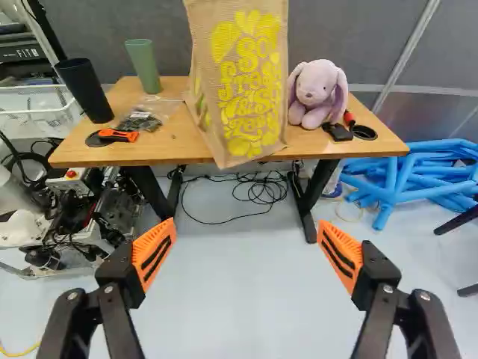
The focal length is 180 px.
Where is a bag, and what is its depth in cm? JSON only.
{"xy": [236, 99], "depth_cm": 37.2}
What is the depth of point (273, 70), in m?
0.38
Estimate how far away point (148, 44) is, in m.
0.61
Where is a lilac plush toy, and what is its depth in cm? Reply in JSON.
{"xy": [317, 87], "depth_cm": 51.4}
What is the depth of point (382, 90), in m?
1.07
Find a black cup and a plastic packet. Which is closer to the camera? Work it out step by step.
Black cup: at (77, 71), depth ≈ 45.8 cm
Plastic packet: at (150, 114), depth ≈ 58.1 cm
Depths: 45.8 < 58.1
Answer: black cup
